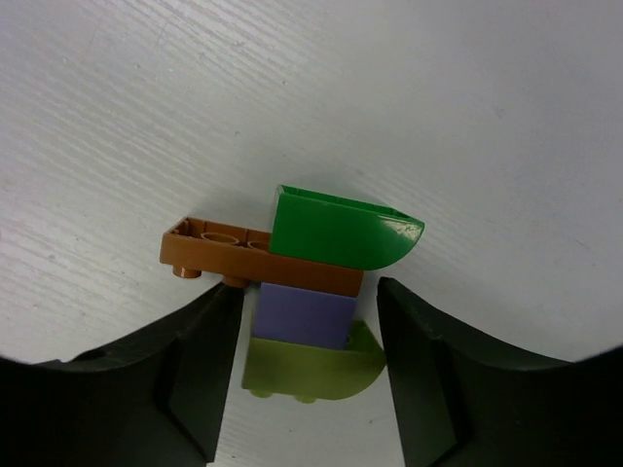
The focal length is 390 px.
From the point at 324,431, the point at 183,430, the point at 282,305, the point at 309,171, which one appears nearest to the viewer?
the point at 183,430

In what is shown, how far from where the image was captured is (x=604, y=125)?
155 mm

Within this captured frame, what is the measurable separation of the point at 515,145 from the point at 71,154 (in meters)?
0.169

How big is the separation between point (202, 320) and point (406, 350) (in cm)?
5.5

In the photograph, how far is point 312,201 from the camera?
115 millimetres

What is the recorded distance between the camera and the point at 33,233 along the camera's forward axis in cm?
14.0

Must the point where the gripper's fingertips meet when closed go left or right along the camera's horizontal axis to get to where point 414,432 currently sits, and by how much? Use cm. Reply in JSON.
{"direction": "right", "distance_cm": 2.7}

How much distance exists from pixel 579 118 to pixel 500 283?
0.074 metres

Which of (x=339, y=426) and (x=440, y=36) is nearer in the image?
(x=440, y=36)

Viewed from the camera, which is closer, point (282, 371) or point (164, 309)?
point (282, 371)

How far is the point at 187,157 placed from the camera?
141 millimetres

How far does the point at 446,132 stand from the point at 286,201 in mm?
75

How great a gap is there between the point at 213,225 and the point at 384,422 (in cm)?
11.6

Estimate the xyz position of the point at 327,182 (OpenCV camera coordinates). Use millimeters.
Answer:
(7, -19, 148)

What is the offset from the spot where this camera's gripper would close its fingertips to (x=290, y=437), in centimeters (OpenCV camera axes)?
(-0.8, 7.0, 1.9)

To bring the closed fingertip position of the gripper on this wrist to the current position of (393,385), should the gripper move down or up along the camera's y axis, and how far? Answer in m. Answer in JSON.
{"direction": "down", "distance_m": 0.028}

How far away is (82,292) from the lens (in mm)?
146

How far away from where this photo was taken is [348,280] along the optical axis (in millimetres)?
122

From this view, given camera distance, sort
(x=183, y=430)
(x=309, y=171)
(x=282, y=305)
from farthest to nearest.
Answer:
1. (x=309, y=171)
2. (x=282, y=305)
3. (x=183, y=430)

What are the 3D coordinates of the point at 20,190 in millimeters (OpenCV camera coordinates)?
(-104, -15, 137)

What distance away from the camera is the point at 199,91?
136 millimetres

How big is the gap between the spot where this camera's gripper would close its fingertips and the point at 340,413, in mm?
64

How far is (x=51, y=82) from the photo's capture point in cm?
13.1

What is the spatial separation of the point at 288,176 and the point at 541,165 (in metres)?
0.103

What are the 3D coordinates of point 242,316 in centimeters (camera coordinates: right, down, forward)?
(-2.6, 3.4, 15.4)

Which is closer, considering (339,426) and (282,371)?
(282,371)

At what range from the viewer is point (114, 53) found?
13.1 centimetres
